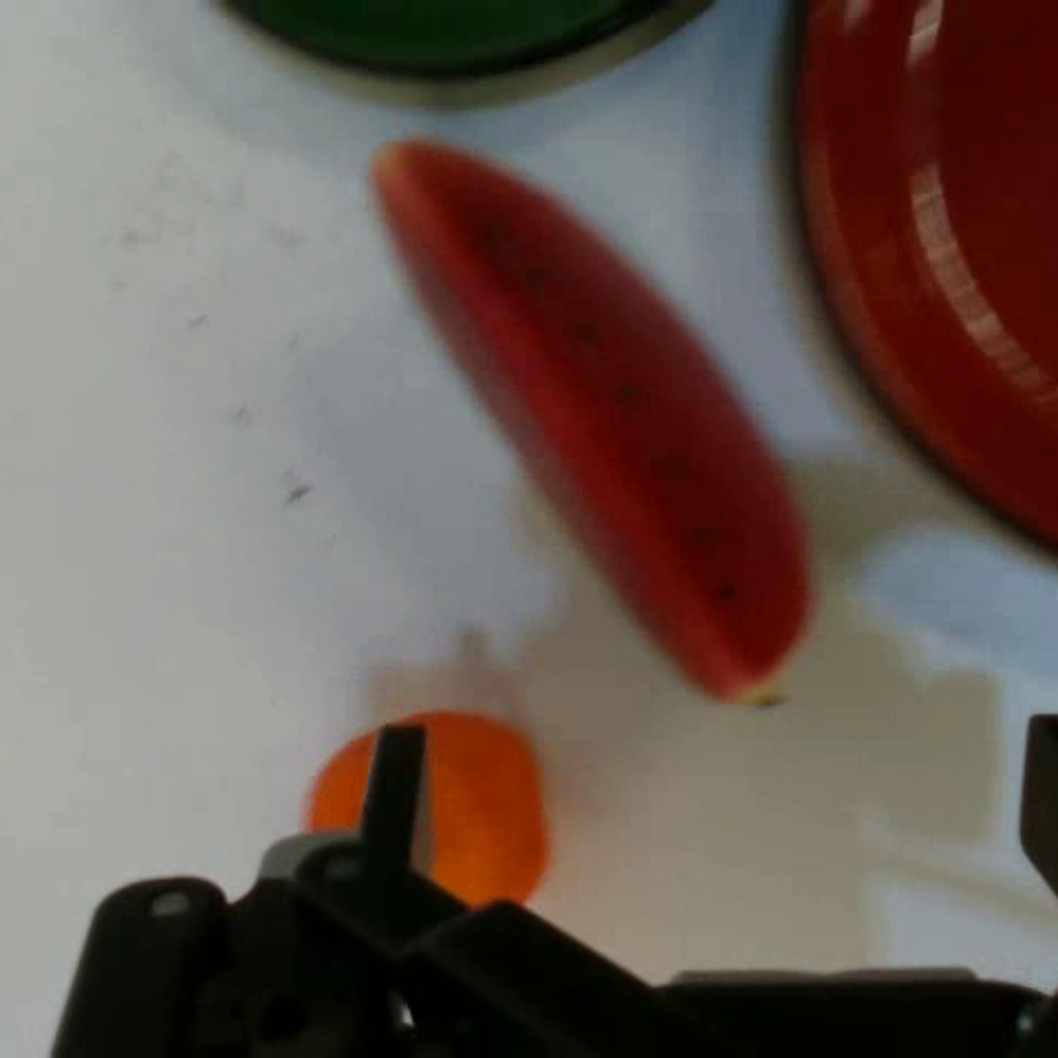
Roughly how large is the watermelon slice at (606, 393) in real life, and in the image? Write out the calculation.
Actual size: about 14.3 cm
Opposite edges: (442, 147), (783, 658)
Size in the image = sqrt((783 - 442)^2 + (658 - 147)^2) = 614 px
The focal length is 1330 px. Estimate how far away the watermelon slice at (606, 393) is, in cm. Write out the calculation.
Distance from the camera = focal length * actual size / size in the image = 1330 * 14.3 / 614 = 31.0 cm
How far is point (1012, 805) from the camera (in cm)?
33.6
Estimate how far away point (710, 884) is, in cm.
36.1
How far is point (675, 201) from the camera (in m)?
0.36
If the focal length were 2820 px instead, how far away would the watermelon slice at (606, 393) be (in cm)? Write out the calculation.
Distance from the camera = focal length * actual size / size in the image = 2820 * 14.3 / 614 = 65.7 cm
